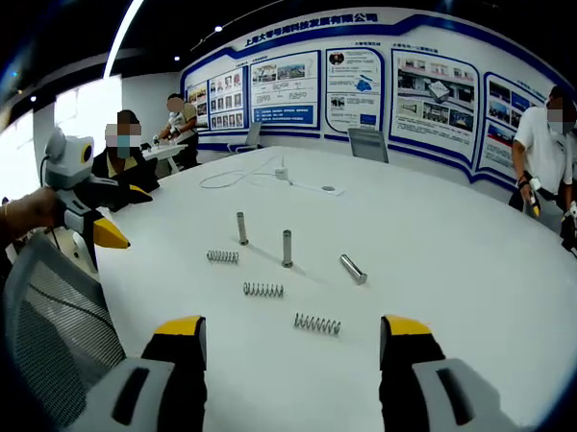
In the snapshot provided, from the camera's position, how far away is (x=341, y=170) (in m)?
0.793

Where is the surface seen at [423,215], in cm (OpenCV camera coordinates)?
(35.6, -0.5, 44.8)

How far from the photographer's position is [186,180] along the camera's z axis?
72.2 cm

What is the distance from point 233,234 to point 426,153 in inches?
84.31

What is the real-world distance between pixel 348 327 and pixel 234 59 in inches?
147.79

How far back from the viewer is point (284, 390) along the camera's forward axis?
0.136 metres

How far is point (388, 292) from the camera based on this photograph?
242mm

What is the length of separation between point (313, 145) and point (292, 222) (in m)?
2.299

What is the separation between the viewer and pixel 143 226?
411 millimetres

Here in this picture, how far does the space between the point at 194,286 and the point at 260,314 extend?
10.9 centimetres

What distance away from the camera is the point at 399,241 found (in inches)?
13.79

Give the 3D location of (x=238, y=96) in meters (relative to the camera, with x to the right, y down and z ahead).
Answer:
(-0.840, -1.979, 2.846)

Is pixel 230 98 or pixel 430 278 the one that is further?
pixel 230 98

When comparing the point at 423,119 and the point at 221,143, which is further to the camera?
the point at 221,143

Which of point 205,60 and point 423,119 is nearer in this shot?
point 423,119

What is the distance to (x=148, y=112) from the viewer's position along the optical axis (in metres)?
3.285

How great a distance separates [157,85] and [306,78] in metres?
3.615

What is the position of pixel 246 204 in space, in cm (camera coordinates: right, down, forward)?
(-10.5, -2.8, 50.1)

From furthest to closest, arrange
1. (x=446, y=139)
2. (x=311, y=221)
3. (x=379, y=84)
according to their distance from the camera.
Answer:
(x=379, y=84)
(x=446, y=139)
(x=311, y=221)

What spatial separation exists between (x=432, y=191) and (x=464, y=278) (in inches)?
19.52

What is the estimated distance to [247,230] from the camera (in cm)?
39.1

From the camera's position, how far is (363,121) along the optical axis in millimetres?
1968

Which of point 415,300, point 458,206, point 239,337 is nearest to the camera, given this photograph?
point 239,337
